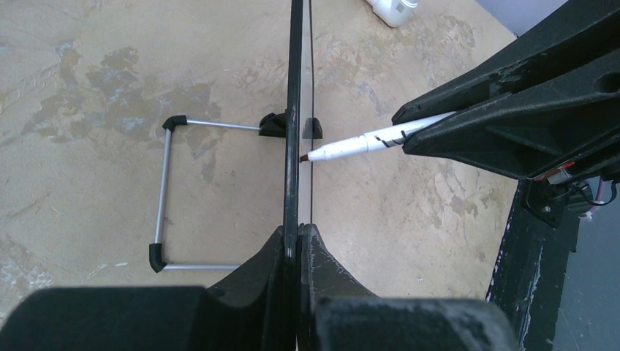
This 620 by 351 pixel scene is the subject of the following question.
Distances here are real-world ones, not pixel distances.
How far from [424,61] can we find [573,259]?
14.82 inches

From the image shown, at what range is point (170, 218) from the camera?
303mm

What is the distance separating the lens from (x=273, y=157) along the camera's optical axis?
35.8 centimetres

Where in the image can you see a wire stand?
[164,190]

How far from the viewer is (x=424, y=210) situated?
0.409 m

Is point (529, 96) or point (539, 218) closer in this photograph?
point (529, 96)

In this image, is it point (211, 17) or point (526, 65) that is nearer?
point (526, 65)

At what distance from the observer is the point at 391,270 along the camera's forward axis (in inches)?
14.50

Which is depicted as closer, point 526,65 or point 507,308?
point 526,65

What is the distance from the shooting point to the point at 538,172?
0.166m

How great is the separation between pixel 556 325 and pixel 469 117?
17.32 inches

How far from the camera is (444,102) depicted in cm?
15.5

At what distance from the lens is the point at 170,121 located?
12.89 inches

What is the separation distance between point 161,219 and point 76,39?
8.23 inches

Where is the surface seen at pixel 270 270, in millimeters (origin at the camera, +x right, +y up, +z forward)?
(-13, -26, 90)

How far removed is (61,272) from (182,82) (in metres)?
0.215

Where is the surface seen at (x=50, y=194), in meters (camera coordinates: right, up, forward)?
(-0.234, -0.015, 0.275)

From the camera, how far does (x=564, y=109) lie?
0.137 metres
